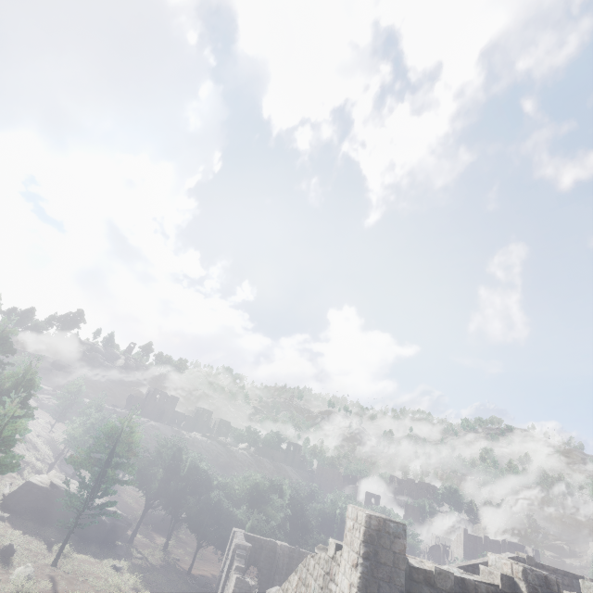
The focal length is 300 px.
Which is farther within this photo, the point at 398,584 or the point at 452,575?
the point at 452,575

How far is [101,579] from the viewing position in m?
24.0

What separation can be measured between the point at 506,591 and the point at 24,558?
31.5 metres

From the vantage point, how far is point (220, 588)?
25.7 meters

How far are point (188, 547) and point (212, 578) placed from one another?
1122 cm

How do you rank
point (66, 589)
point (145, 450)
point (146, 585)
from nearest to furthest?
point (66, 589) → point (146, 585) → point (145, 450)

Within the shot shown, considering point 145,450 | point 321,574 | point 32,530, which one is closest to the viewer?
point 321,574

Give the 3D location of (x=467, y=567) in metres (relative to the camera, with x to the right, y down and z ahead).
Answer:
(9.77, 15.50, 16.95)

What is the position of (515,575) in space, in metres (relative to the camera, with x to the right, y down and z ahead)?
(6.49, 8.27, 8.78)

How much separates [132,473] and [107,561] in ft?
31.0

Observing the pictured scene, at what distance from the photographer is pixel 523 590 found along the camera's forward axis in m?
8.48

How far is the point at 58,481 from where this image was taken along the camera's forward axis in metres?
30.8

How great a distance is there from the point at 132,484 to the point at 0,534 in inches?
357

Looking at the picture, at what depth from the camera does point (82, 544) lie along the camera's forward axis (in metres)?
28.7

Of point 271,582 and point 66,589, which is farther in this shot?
point 271,582

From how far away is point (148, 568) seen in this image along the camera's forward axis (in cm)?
3119

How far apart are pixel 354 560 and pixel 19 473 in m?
46.8

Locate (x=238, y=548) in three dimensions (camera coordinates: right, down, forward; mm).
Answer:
(-5200, 22590, 26625)

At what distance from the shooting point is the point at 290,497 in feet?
157

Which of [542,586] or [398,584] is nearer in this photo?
[398,584]

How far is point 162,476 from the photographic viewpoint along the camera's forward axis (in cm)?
3934

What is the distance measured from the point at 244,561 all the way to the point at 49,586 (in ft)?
45.4

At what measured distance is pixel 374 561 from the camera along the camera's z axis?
7.97 meters
